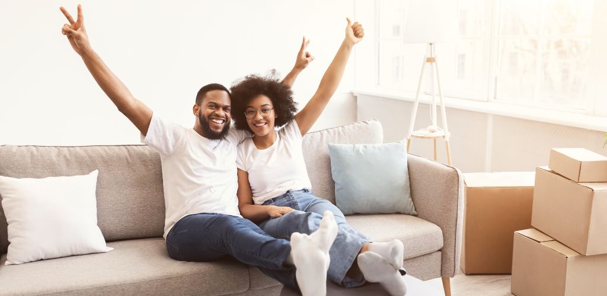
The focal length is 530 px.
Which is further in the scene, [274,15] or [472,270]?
[274,15]

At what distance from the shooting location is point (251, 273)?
6.45 ft

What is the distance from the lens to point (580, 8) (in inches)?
116

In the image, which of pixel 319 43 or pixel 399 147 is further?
pixel 319 43

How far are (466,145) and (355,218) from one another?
4.79 feet

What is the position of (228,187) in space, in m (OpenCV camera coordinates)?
(-0.31, 0.16, 2.20)

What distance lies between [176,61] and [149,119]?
2.29m

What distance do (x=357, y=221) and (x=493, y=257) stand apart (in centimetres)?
79

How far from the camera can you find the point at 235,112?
2367 millimetres

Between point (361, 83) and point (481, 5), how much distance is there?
1567 mm

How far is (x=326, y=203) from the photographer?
7.32ft

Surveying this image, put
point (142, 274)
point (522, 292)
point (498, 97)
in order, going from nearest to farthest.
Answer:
point (142, 274) < point (522, 292) < point (498, 97)

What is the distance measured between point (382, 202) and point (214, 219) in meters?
0.87

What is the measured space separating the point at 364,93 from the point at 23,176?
315cm

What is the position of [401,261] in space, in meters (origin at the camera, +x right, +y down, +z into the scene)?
(0.30, 0.35, 1.63)

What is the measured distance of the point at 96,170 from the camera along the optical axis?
7.25 feet

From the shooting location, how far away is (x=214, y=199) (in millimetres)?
2119

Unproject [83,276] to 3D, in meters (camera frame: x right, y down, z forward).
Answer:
(-0.75, 0.44, 1.81)

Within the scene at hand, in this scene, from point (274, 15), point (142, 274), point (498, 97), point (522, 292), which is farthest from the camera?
point (274, 15)

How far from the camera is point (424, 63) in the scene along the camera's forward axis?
3445 millimetres

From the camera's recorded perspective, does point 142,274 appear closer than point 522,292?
Yes

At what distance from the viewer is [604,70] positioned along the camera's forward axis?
2783mm

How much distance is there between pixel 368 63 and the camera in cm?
494
